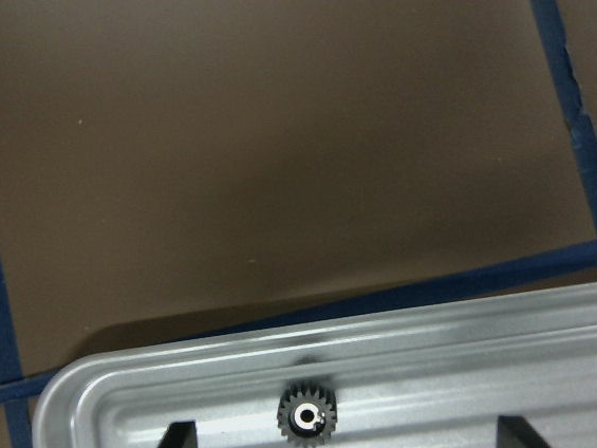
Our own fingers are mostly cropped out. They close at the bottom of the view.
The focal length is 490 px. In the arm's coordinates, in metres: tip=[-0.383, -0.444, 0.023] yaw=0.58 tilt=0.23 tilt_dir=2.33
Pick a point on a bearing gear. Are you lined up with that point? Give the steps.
Bearing gear: pixel (306, 412)
Going straight down, the gripper lands at: (342, 414)
Error right in the picture ≈ -0.013 m
Error up in the picture ≈ 0.002 m
Picture right, in the arm's axes = (cos(yaw), sin(yaw)) = (cos(0.58), sin(0.58)) = (0.836, 0.548)
Picture up, in the arm's axes = (-sin(yaw), cos(yaw)) = (-0.548, 0.836)
Move = error right × picture right + error up × picture up = -0.013 × (0.836, 0.548) + 0.002 × (-0.548, 0.836) = (-0.012, -0.005) m
Goal = tip + move = (-0.383, -0.444) + (-0.012, -0.005) = (-0.395, -0.449) m
Length of the move = √((-0.012)² + (-0.005)²) = 0.013 m
Lined up (within 0.02 m)? 0.013 < 0.02, so yes
